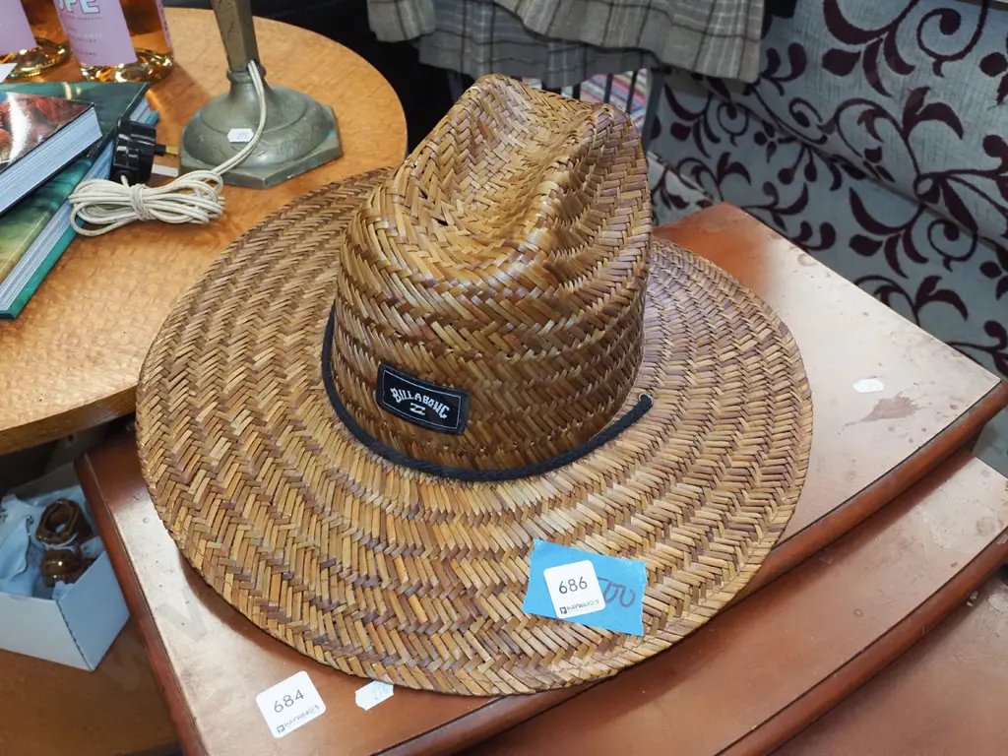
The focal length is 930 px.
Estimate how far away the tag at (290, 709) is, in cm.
48.9
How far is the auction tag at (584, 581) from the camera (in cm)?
51.8
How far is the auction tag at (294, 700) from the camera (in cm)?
48.9
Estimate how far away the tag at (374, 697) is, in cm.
49.3
